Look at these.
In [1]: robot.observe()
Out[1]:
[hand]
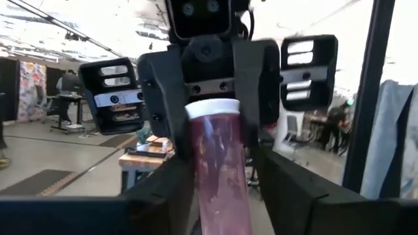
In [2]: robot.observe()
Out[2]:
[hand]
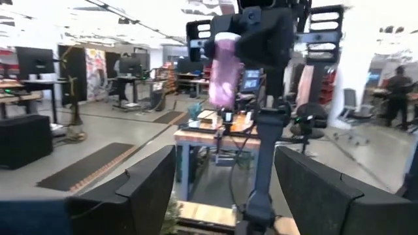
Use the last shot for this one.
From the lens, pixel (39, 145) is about 2842 mm away.
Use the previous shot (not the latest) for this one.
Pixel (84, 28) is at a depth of 4769 mm.
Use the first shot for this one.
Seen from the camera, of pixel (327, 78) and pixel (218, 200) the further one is pixel (327, 78).
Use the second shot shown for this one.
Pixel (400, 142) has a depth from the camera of 4670 mm.
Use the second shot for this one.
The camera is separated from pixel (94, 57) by 5292 mm.
